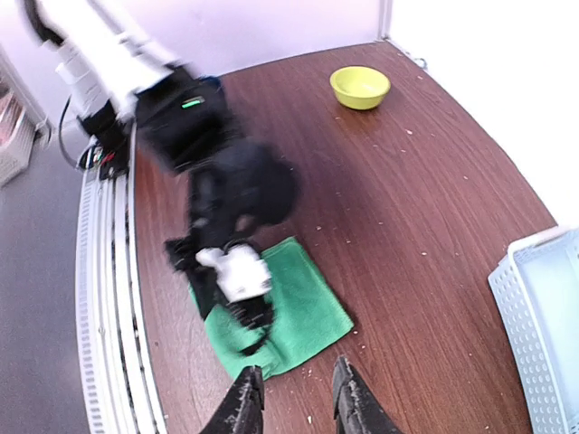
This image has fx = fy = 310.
The surface at (124,311) is further than the surface at (139,69) by how much? No need to be exact. Reply in plain English.
17 cm.
need distance the surface at (241,293) to the surface at (124,311)
No need to be exact. Reply in plain English.
~25 cm
From where this photo was taken, how far away is the surface at (331,127)? No need to be exact. Reply in plain English.
Its depth is about 56 cm.
So which is further, the surface at (368,391) or the surface at (149,185)? Reply in plain English.
The more distant is the surface at (149,185).
Tell me how far into the scene the surface at (241,293) sits, measured from the camera. No need to be exact. Reply in plain English.
It's roughly 27 cm from the lens.
